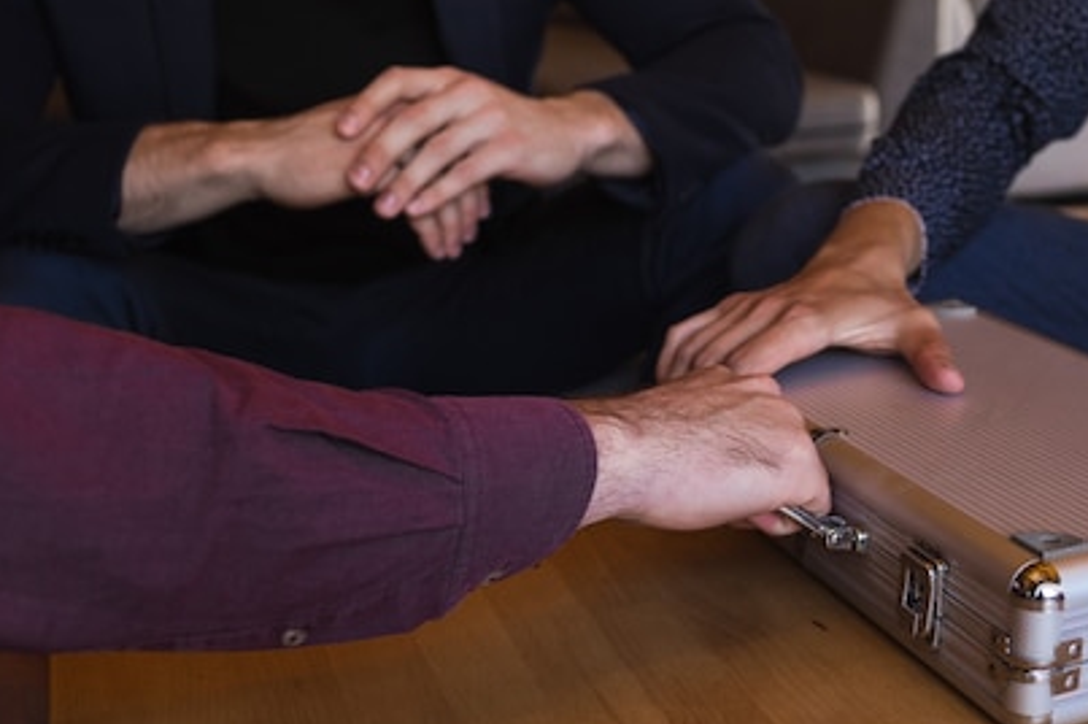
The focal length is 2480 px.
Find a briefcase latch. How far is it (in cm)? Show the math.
Pixel: (924, 592)
Edges: (921, 544), (932, 649)
Apparent span = sqrt((932 - 921)**2 + (649 - 544)**2) = 106 px
Real span ~ 5.1 cm
Depth = focal length * real span / apparent span = 2480 * 5.1 / 106 = 119.3 cm
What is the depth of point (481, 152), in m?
1.501
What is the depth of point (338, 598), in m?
1.084
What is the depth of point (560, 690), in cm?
119.6
